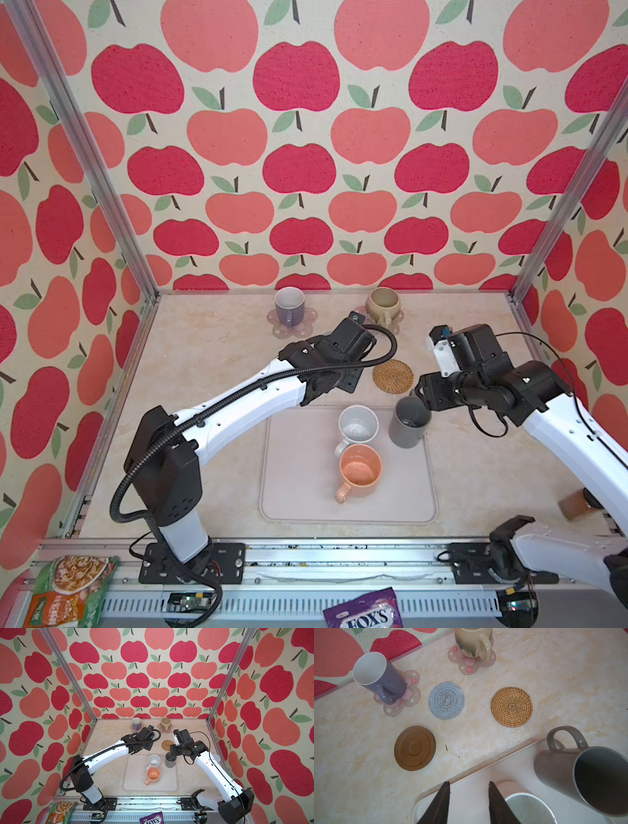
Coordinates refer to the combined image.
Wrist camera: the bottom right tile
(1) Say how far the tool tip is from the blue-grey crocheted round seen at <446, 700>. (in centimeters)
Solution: ~25.6 centimeters
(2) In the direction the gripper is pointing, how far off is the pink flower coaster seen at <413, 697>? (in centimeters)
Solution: ~27.2 centimeters
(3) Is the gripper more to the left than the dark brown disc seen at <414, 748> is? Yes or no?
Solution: No
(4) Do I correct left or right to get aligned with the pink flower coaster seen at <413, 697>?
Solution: Left
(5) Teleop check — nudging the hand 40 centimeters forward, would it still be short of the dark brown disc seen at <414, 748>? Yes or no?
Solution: No
